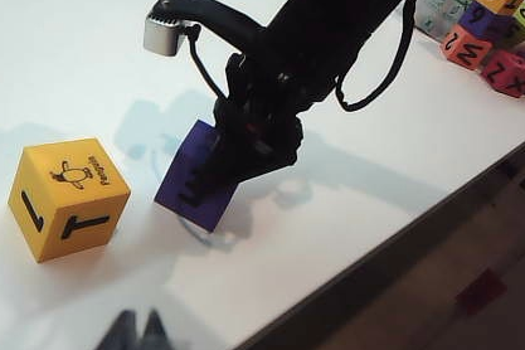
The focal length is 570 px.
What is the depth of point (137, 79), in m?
0.55
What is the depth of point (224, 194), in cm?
40.9
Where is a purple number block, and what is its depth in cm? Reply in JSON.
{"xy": [489, 27], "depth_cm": 93.4}
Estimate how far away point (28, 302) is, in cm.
32.5
